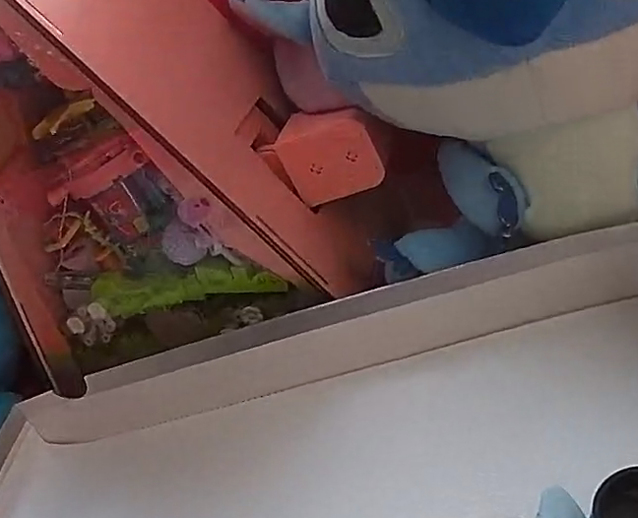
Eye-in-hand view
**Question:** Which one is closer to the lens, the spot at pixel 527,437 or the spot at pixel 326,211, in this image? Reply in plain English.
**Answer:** Between the spot at pixel 527,437 and the spot at pixel 326,211, the lens is nearest to the spot at pixel 527,437.

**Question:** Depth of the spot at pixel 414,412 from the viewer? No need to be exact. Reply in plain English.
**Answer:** The range from the camera to the spot at pixel 414,412 is 260 mm.

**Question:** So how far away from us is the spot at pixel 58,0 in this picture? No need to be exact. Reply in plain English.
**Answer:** The estimated depth of the spot at pixel 58,0 from the camera is 264 mm.

